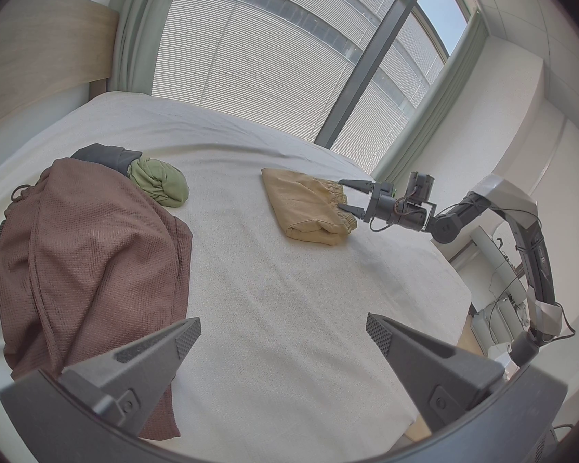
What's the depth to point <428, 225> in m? 0.335 metres
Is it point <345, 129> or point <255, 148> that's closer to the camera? Point <255, 148>
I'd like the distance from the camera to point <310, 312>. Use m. 0.264 metres
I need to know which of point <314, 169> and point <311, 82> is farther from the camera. Point <311, 82>
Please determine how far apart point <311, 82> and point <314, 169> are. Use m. 0.900 metres
